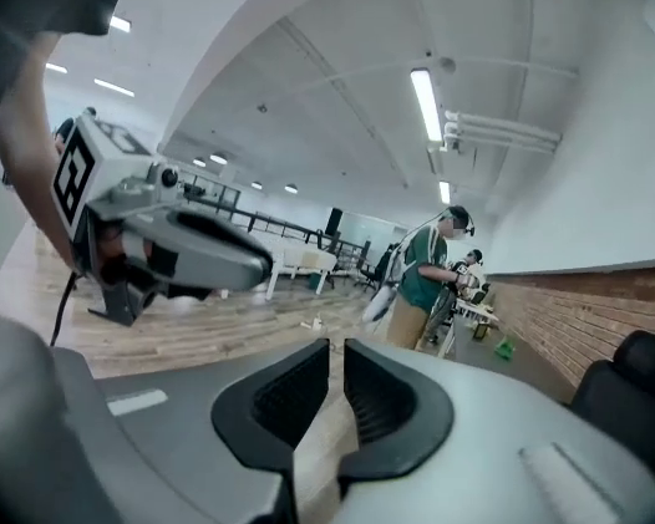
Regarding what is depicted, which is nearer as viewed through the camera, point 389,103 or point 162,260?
point 162,260

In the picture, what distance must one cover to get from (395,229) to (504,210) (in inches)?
110.51

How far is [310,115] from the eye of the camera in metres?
3.02

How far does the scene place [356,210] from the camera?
4953 mm

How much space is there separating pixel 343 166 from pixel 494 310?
479.7 cm

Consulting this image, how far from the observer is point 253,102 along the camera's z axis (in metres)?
2.85

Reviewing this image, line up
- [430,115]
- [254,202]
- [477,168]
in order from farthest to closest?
[254,202]
[477,168]
[430,115]

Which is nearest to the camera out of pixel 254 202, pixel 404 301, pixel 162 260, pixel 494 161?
pixel 162 260

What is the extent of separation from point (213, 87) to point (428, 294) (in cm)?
481.4

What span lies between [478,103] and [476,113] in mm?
188

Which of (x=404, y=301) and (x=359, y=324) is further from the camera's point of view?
(x=359, y=324)

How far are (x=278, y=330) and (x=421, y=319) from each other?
1.40 metres

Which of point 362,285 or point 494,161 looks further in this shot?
point 362,285

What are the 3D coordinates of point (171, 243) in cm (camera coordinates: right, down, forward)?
(-9.7, -1.0, 9.8)

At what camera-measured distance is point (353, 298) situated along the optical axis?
12.970 ft

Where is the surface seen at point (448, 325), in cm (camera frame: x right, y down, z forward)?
(252.6, 137.7, 345.9)

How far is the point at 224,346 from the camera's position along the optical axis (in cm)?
138.2

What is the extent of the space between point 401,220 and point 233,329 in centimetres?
472.9

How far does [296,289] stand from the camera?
3336 mm

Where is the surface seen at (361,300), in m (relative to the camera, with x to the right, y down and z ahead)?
(0.734, 0.839, 3.994)

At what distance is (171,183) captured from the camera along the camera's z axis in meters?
0.13

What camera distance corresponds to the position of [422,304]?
1.27m

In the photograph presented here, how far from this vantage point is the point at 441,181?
330.4 centimetres
